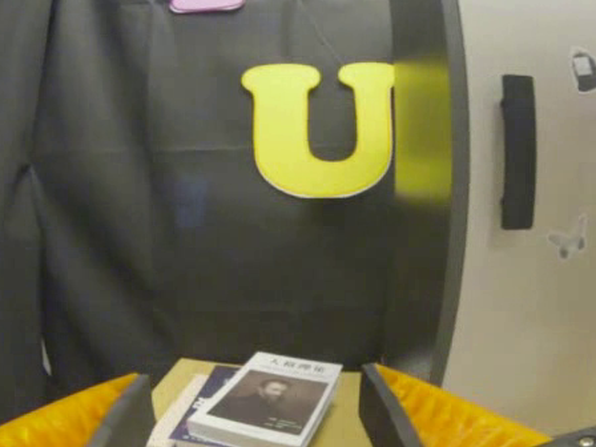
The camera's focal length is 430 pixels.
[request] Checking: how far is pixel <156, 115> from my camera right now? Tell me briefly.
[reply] The distance between the lens and pixel <156, 115> is 36.1 in.
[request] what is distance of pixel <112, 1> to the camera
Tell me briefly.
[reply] The scene depth at pixel <112, 1> is 35.0 in.
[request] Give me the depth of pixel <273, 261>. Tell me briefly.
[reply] Along the camera's viewing axis, pixel <273, 261> is 37.1 in out.
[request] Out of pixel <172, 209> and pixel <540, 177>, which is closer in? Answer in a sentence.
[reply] Between pixel <172, 209> and pixel <540, 177>, the one closer to the camera is pixel <540, 177>.
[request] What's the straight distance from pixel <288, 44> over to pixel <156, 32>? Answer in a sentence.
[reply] Pixel <156, 32> lies at a distance from pixel <288, 44> of about 13.1 in.
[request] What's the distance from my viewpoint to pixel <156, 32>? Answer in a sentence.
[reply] In this image, the depth of pixel <156, 32> is roughly 35.6 in.
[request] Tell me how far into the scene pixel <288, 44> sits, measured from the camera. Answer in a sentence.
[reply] From where the picture was taken, pixel <288, 44> is about 35.9 in away.
